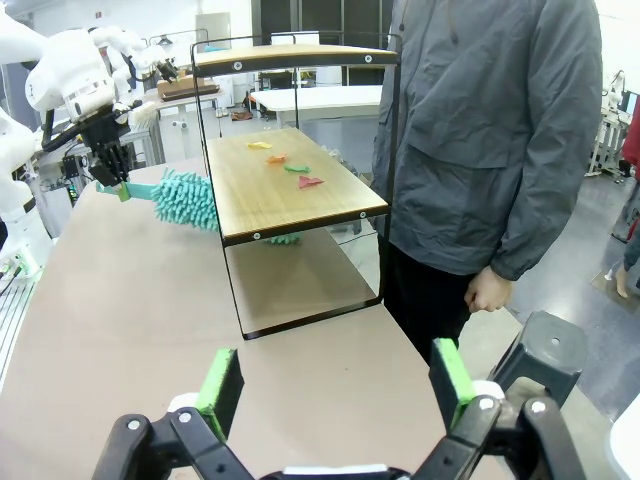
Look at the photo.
(1) Tell me the distance from the viewpoint to pixel x=43, y=319. Roughly is fine. Reply in plain English.
Solution: The distance from the camera to pixel x=43, y=319 comes out to 48 centimetres.
(2) Camera-to-pixel x=391, y=427 range? Roughly is fine. Reply in plain English.
Solution: The camera depth at pixel x=391, y=427 is 35 centimetres.
(3) Is pixel x=569, y=311 or pixel x=71, y=190 the nearer one? Reply in plain English.
Solution: Of pixel x=569, y=311 and pixel x=71, y=190, the one in front from the camera's view is pixel x=569, y=311.
(4) Estimate the real-world distance between pixel x=71, y=190 and pixel x=350, y=140. Roughly is fine. Reply in plain English.
Solution: distance from pixel x=71, y=190 to pixel x=350, y=140 is roughly 281 centimetres
